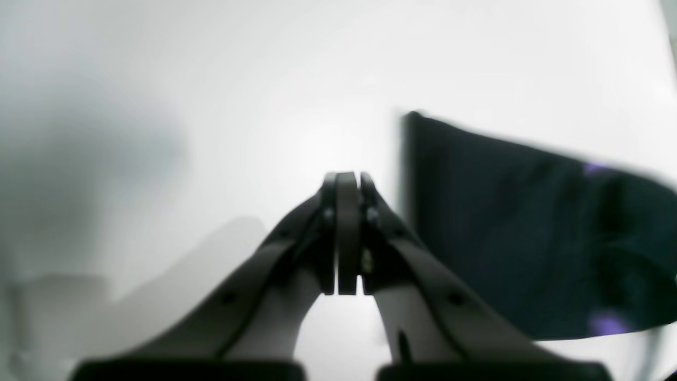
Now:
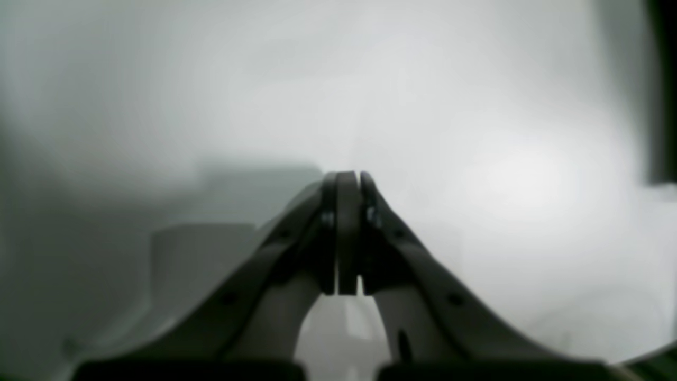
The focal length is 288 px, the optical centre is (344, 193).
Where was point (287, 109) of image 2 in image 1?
[85, 297]
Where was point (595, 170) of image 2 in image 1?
[332, 350]
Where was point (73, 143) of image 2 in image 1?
out of view
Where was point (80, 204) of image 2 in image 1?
out of view
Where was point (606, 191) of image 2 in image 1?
[339, 366]
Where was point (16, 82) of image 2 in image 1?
out of view
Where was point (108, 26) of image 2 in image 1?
out of view
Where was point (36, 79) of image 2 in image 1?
out of view
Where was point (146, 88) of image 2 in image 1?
out of view
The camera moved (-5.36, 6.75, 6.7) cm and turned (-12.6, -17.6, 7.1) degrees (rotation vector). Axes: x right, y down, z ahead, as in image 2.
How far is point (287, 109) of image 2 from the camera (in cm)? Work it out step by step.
In image 1: (85, 297)
Lens distortion: small
Without the rotation = (85, 297) rotated by (12.6, 17.6, -7.1) degrees = (230, 237)
Disparity in y = 237 − 109 = 128 px
Pixels from centre = 237 − 193 = 44 px
Depth = (focal length × move down − pixels from centre × move ahead) / disparity = (288 × 6.75 − 44 × 6.7) / 128 = (1944 − 294.8) / 128 = 1649.2 / 128 = 12.9 cm
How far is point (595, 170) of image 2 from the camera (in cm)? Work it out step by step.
In image 1: (332, 350)
Lens distortion: small
Without the rotation = (332, 350) rotated by (12.6, 17.6, -7.1) degrees = (435, 275)
Disparity in x = 435 − 595 = -160 px
Pixels from centre = 435 − 344 = 91 px
Depth = (focal length × move right − pixels from centre × move ahead) / disparity = (288 × (-5.36) − 91 × 6.7) / (-160) = (-1543.68 − 609.7) / (-160) = -2153.38 / (-160) = 13.5 cm
